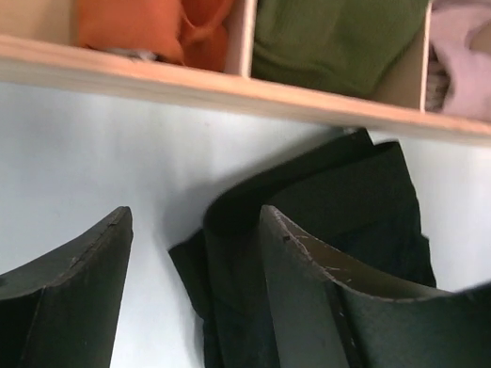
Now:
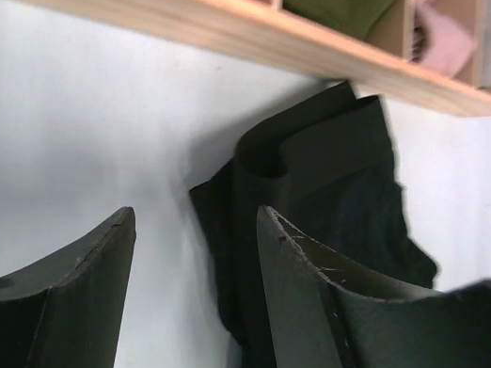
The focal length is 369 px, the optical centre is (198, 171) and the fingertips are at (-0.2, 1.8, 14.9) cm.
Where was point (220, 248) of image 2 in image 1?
[202, 306]
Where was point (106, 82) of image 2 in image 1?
[83, 144]
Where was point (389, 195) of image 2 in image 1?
[409, 248]
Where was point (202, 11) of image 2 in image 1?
[163, 86]
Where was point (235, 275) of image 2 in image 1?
[218, 336]
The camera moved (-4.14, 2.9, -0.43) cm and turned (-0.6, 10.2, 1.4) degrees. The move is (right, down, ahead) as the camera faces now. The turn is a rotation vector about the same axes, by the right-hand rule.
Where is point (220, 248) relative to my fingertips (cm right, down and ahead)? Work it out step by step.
Same point in image 1: (202, 306)
Lens distortion: small
With the camera's turn undone = (202, 306) rotated by (0.6, -10.2, -1.4) degrees = (139, 304)
Parallax in x = 139 - 220 = -81 px
Pixels from centre = 139 - 198 = -59 px
Depth = (focal length · move right - pixels from centre · move ahead) / parallax = (369 · (-4.14) - (-59) · (-0.43)) / (-81) = (-1527.66 - 25.37) / (-81) = -1553.03 / (-81) = 19.2 cm
Right of the camera = (x - centre x) · depth / focal length = (220 - 198) · 19.2 / 369 = 1.1 cm
Down from the camera = (y - centre y) · depth / focal length = (248 - 171) · 19.2 / 369 = 4.0 cm
From the fingertips = (right, down, depth) - fingertips = (1.1, 4.0, 19.2) - (-0.2, 1.8, 14.9) = (1.3, 2.2, 4.3) cm
Between the fingers? no
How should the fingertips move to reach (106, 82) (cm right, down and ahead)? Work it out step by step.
Same point in image 1: (83, 144)
Lens distortion: small
With the camera's turn undone = (83, 144) rotated by (0.6, -10.2, -1.4) degrees = (5, 142)
Parallax in x = 5 - 106 = -101 px
Pixels from centre = 5 - 198 = -193 px
Depth = (focal length · move right - pixels from centre · move ahead) / parallax = (369 · (-4.14) - (-193) · (-0.43)) / (-101) = (-1527.66 - 82.99) / (-101) = -1610.65 / (-101) = 15.9 cm
Right of the camera = (x - centre x) · depth / focal length = (106 - 198) · 15.9 / 369 = -4.0 cm
Down from the camera = (y - centre y) · depth / focal length = (82 - 171) · 15.9 / 369 = -3.8 cm
From the fingertips = (right, down, depth) - fingertips = (-4.0, -3.8, 15.9) - (-0.2, 1.8, 14.9) = (-3.8, -5.6, 1.0) cm
Between the fingers? no
